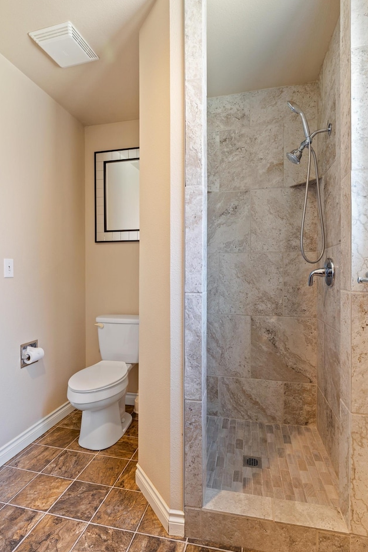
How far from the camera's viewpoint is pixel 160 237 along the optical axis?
1393 mm

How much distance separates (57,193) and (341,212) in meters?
2.02

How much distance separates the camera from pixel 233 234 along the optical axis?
2.18 m

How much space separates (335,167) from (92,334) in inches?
90.2

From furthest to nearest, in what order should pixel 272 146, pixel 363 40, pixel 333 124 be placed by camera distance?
pixel 272 146 → pixel 333 124 → pixel 363 40

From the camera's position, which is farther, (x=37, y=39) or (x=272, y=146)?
(x=272, y=146)

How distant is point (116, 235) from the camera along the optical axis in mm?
2606

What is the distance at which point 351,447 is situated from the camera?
3.81 feet

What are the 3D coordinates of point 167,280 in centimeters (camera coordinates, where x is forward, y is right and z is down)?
(133, -8, 2)

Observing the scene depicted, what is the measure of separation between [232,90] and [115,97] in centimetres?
87

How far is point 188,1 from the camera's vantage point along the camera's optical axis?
124 centimetres

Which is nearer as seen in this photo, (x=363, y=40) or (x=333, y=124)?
(x=363, y=40)

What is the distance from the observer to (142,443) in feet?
5.22

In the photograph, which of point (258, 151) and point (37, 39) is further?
point (258, 151)

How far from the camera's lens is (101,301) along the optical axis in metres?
2.68

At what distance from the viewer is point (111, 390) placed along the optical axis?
193 cm

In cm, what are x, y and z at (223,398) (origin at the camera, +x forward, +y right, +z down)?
(221, 29, 91)

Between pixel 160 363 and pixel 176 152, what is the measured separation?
3.16 feet

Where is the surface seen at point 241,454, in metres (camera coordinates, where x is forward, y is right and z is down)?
(1.78, 0.35, 1.07)

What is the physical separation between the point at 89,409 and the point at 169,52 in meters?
1.99

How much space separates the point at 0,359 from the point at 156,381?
41.8 inches

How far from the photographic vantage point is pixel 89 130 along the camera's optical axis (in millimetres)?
2696

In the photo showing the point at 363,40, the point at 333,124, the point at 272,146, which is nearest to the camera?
the point at 363,40
